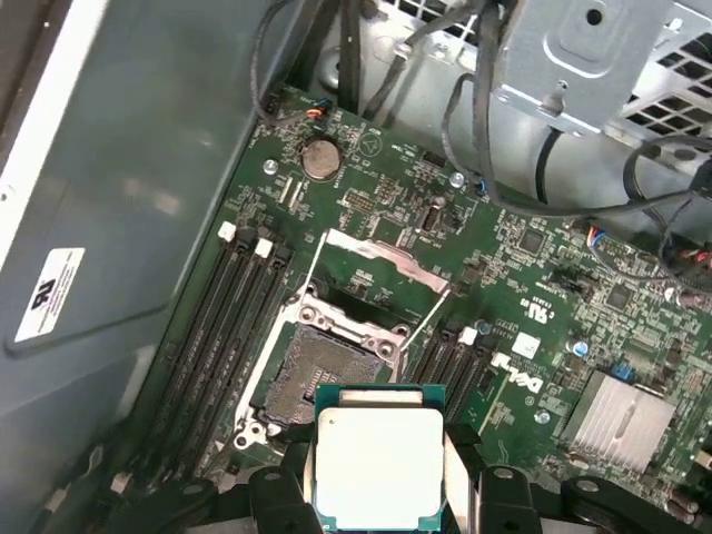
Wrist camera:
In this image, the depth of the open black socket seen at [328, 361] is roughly 24 centimeters.
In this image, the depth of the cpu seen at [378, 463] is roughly 14 centimeters.
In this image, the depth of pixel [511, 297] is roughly 25 centimeters.
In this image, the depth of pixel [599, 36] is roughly 16 centimeters.
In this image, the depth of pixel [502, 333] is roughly 25 centimeters.
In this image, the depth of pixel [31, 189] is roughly 9 centimeters.
